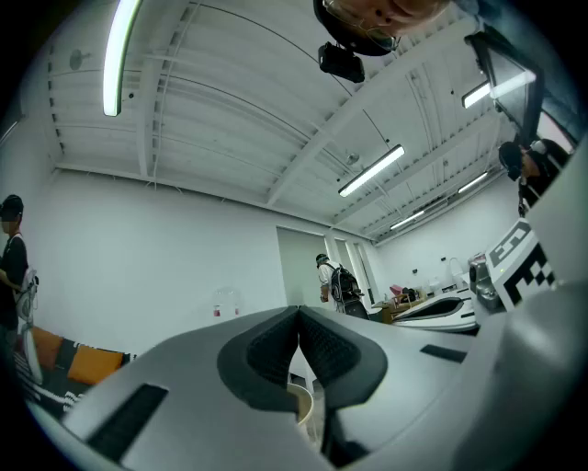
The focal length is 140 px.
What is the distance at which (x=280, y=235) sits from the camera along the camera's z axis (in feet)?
8.587

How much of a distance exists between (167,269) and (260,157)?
1.839 meters

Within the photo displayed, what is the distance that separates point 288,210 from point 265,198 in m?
0.524

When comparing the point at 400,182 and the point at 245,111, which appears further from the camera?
the point at 400,182

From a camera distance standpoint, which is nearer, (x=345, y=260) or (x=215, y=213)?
(x=215, y=213)

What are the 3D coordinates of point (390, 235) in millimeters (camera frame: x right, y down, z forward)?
(3652, -25, 4760)

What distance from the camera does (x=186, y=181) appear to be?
162.8 centimetres

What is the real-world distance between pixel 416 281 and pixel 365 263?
7.190ft

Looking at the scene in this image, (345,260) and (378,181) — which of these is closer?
(378,181)

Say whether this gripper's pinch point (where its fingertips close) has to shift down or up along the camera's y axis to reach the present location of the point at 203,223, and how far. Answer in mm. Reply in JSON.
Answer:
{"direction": "up", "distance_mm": 231}

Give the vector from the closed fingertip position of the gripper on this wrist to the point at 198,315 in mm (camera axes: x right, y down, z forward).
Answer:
(-1084, 827, 1123)

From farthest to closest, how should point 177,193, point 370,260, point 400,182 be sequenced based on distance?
1. point 370,260
2. point 400,182
3. point 177,193

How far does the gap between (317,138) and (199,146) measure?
149.8 cm

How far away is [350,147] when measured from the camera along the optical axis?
5.891 ft

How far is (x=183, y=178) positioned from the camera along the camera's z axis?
1.616 metres

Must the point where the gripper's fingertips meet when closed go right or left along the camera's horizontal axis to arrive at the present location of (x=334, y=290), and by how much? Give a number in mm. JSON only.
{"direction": "right", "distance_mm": 459}

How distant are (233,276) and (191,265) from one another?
1.789ft

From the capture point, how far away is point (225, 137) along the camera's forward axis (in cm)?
139.2

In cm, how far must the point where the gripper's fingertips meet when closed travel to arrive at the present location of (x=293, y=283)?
229.2

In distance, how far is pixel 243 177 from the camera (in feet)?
6.568

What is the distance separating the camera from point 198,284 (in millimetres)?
1386

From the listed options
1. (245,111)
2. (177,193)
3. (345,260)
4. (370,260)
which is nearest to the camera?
(245,111)

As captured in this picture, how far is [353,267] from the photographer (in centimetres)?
384.3

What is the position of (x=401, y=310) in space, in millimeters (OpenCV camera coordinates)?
(2157, 1527, 2229)

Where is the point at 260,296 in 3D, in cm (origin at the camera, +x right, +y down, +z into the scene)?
(-48.6, 83.3, 177.6)

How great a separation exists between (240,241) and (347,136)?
216.1cm

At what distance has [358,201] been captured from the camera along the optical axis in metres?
3.081
